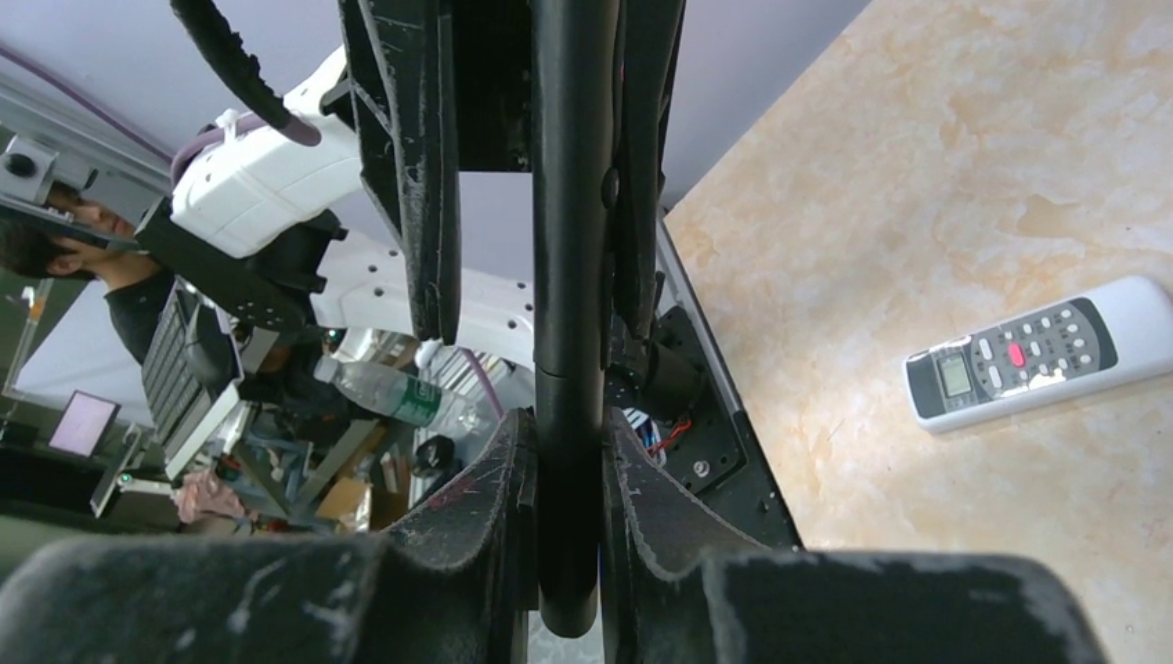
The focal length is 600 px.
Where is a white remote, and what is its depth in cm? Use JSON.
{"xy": [1089, 345], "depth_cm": 31.3}
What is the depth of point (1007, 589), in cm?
3.2
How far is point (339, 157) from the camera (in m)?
0.304
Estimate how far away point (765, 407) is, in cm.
48.8
